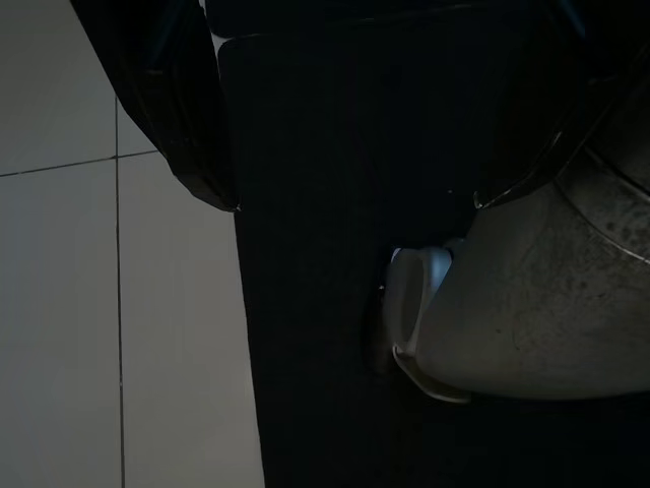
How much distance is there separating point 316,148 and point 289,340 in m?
0.31

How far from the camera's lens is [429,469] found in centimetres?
52.4

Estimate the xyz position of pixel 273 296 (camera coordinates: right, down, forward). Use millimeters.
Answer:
(-78, 69, 611)

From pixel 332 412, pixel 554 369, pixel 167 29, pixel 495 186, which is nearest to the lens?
pixel 167 29

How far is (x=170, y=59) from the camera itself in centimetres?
6.7

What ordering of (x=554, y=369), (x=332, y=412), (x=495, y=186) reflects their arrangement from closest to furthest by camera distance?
1. (x=495, y=186)
2. (x=554, y=369)
3. (x=332, y=412)

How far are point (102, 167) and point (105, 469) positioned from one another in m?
0.49

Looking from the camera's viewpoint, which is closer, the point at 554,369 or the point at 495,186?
the point at 495,186

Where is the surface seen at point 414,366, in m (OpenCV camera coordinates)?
(0.065, 0.084, 0.293)

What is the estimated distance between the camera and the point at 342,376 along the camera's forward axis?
0.57 meters

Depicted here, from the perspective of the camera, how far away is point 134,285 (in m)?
0.63

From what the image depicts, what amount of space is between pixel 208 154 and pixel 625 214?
0.308 ft

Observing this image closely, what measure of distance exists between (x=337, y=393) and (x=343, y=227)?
0.25 m

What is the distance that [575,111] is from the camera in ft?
0.23

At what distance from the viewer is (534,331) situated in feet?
0.41

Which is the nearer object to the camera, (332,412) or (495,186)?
(495,186)

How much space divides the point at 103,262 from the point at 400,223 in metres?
0.48

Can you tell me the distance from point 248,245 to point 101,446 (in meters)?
0.35

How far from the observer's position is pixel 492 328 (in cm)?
14.2

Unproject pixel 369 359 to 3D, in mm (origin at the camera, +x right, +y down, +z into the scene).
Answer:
(62, 153, 568)

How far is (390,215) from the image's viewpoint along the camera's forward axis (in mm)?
624

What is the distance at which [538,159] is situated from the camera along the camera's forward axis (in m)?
0.08

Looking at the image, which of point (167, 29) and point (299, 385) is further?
point (299, 385)
